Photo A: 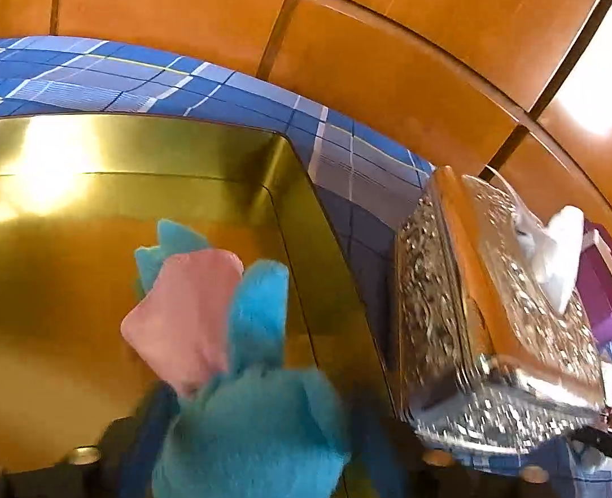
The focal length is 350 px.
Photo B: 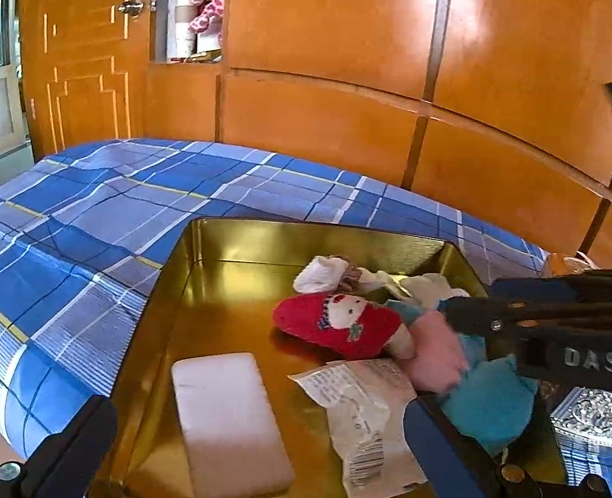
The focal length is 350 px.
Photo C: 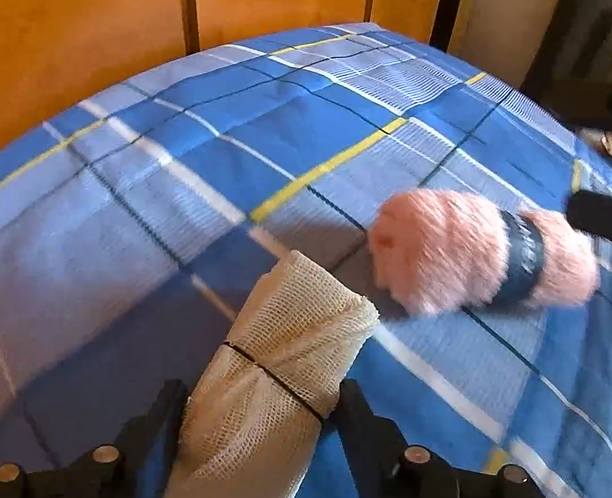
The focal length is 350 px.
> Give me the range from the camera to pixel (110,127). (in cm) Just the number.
21.4
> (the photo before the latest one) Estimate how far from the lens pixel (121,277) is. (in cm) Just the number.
30.4
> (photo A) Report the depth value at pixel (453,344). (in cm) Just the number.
14.5
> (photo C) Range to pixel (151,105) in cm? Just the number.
23.5
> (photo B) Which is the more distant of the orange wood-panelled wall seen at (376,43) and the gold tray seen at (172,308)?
orange wood-panelled wall
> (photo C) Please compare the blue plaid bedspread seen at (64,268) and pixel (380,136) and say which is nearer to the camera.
blue plaid bedspread seen at (64,268)
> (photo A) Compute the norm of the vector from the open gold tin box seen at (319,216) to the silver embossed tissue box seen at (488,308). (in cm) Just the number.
10.5
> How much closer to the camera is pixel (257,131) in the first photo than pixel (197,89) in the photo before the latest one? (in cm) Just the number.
41.2
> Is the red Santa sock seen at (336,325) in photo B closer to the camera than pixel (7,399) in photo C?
Nope
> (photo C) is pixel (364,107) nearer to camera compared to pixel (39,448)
Nope
